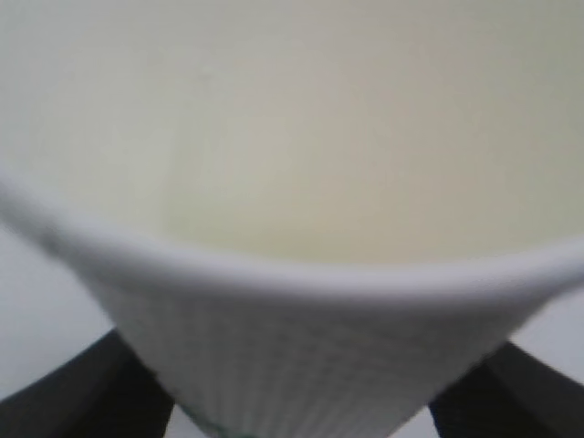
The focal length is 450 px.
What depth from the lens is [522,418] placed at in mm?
68

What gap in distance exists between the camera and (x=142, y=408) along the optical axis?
0.09m

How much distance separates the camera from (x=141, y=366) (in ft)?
0.30

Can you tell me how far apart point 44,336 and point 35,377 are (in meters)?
0.02

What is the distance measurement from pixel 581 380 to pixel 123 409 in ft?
0.81

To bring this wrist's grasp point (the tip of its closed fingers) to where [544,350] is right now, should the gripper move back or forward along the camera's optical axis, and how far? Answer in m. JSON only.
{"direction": "forward", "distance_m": 0.131}

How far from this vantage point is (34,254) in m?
0.29

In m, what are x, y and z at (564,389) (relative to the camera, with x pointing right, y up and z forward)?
(0.044, -0.030, 0.073)

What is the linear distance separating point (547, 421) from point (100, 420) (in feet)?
0.22

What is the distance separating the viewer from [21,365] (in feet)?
0.78

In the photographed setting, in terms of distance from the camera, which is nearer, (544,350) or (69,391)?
(69,391)

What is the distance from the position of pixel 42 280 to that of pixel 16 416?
238mm

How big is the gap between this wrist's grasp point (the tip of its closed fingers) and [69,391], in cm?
6.1

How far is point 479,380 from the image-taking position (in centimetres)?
8.4

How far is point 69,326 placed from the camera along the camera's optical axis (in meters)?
0.26

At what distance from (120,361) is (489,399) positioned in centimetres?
6.7

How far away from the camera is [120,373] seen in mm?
82

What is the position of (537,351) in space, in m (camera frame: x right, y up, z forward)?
(0.136, -0.082, 0.251)

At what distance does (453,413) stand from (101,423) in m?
0.07

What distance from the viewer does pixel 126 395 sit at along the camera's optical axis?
0.276ft

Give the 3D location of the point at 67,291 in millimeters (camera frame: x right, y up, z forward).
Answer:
(-134, -52, 271)
